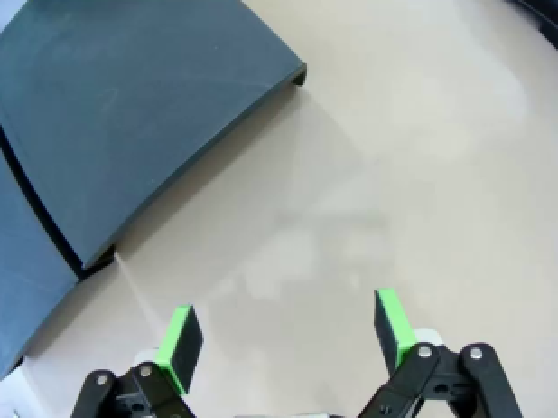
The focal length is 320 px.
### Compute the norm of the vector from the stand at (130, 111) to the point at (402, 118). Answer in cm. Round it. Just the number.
21

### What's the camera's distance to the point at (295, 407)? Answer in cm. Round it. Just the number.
23

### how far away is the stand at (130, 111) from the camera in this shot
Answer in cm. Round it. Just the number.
20

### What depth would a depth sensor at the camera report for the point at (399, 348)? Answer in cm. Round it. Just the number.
10

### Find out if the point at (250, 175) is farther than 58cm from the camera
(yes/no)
No

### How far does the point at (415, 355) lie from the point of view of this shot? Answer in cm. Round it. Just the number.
9

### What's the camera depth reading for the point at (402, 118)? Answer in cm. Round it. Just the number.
24

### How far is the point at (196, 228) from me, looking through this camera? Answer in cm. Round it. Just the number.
26

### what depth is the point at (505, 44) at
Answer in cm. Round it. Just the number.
23

